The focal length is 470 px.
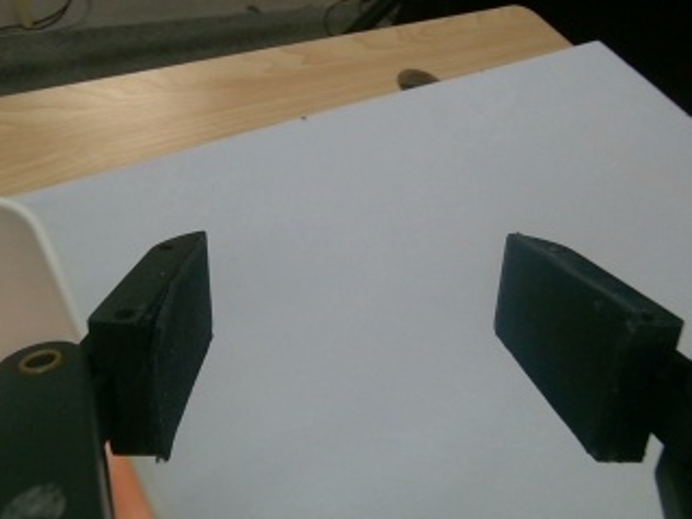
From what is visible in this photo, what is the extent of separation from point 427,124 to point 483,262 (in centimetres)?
12.8

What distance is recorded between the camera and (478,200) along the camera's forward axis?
1.145 ft

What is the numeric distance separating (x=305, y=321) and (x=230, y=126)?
0.172 meters

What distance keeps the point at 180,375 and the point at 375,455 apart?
0.172 meters

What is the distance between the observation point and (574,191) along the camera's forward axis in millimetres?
386

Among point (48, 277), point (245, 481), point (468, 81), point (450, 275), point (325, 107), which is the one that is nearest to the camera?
point (48, 277)

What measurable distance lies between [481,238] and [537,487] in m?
0.154

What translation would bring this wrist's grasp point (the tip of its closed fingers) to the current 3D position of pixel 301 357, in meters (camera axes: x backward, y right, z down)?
(-0.132, -0.024, 0.045)

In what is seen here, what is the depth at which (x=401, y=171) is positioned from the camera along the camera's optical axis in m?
0.341

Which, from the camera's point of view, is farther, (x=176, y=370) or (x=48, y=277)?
(x=48, y=277)

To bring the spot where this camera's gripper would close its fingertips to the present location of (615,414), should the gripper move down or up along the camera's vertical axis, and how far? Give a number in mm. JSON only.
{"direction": "down", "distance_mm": 18}

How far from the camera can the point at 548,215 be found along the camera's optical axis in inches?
14.27

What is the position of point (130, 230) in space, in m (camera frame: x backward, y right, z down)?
(-0.254, -0.121, -0.017)

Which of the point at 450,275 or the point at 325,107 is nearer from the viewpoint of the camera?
the point at 450,275

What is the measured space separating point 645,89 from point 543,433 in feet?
1.377

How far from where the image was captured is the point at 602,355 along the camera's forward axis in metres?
0.080

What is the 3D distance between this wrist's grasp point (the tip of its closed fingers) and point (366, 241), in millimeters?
187

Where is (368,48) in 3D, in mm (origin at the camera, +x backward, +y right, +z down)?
(-449, 21, -202)

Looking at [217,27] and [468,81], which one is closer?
[468,81]

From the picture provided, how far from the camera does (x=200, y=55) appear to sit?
1.398 m

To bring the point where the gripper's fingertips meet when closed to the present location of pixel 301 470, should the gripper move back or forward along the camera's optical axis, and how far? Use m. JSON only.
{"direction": "forward", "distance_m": 0.104}

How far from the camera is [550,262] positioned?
9.3 centimetres

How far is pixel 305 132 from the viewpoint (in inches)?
13.10

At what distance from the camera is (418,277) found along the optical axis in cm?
29.6

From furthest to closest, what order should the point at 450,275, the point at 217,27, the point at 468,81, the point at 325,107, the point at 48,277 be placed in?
the point at 217,27, the point at 468,81, the point at 325,107, the point at 450,275, the point at 48,277

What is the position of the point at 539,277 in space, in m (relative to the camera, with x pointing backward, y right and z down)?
(-0.096, 0.038, 0.004)
